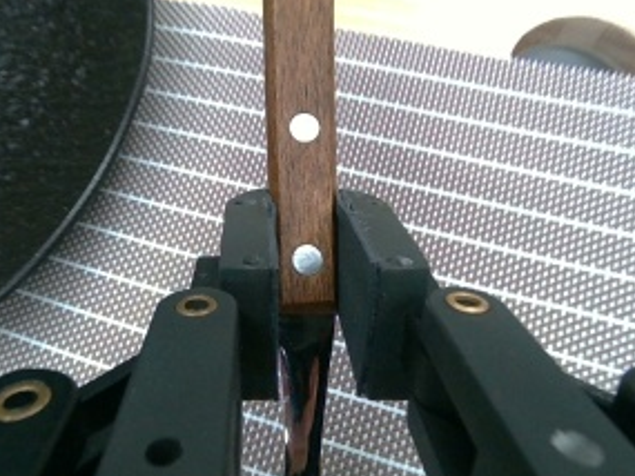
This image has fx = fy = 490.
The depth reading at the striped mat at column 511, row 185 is 148 millimeters.
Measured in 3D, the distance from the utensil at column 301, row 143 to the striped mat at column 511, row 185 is 84 millimeters.
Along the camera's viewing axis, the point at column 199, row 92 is 160 millimeters out.
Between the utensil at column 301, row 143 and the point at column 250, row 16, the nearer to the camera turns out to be the utensil at column 301, row 143.
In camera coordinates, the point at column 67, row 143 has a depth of 136 millimeters.
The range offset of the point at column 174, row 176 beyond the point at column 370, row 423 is 23 millimeters.
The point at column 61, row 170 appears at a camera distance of 131 millimeters.
